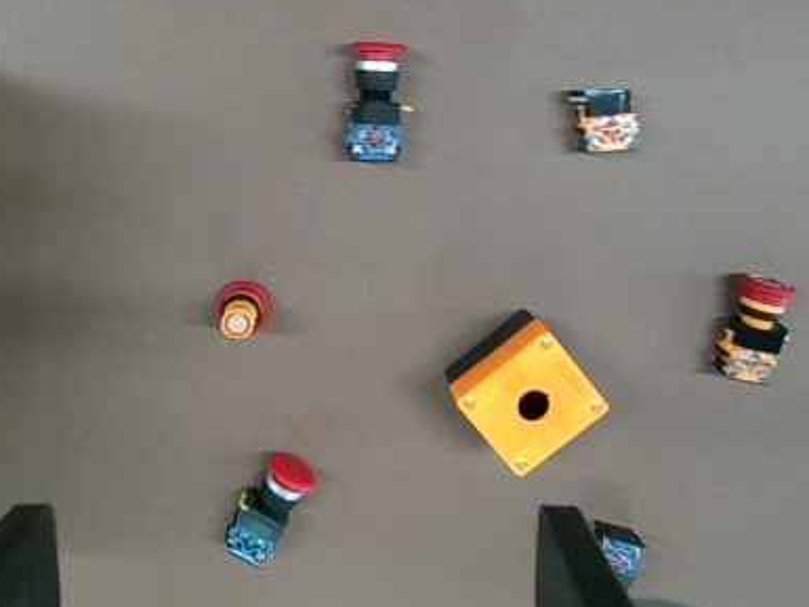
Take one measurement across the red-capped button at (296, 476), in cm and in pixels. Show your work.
Physical size: about 3.6 cm
Opposite edges: (274, 454), (309, 490)
Size in pixels = sqrt((309 - 274)^2 + (490 - 454)^2) = 50 px
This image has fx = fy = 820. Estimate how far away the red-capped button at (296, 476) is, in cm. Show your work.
Depth = focal length * physical size / size in pixels = 820 * 3.6 / 50 = 59.0 cm
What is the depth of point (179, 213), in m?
0.567
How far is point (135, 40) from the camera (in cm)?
54.4
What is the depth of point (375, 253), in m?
0.579
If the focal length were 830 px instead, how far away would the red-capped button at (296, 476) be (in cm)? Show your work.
Depth = focal length * physical size / size in pixels = 830 * 3.6 / 50 = 59.8 cm
